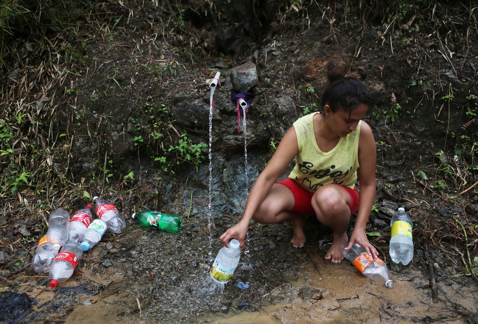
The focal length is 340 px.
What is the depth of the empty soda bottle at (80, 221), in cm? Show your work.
Opposite edges: (90, 204), (69, 241)
Physical span ~ 37.8 cm
Apparent span = sqrt((90 - 69)**2 + (241 - 204)**2) = 43 px
Depth = focal length * physical span / apparent span = 340 * 37.8 / 43 = 298.9 cm
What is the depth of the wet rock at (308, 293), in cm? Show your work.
Opposite edges: (297, 294), (322, 295)
Physical span ~ 17.0 cm
Apparent span = sqrt((322 - 297)**2 + (295 - 294)**2) = 25 px
Depth = focal length * physical span / apparent span = 340 * 17.0 / 25 = 231.2 cm
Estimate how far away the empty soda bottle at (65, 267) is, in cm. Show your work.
Opposite edges: (75, 242), (52, 288)
Physical span ~ 38.5 cm
Apparent span = sqrt((75 - 52)**2 + (288 - 242)**2) = 51 px
Depth = focal length * physical span / apparent span = 340 * 38.5 / 51 = 256.7 cm
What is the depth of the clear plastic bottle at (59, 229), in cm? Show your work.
Opposite edges: (60, 207), (55, 250)
Physical span ~ 38.7 cm
Apparent span = sqrt((60 - 55)**2 + (250 - 207)**2) = 43 px
Depth = focal length * physical span / apparent span = 340 * 38.7 / 43 = 306.0 cm
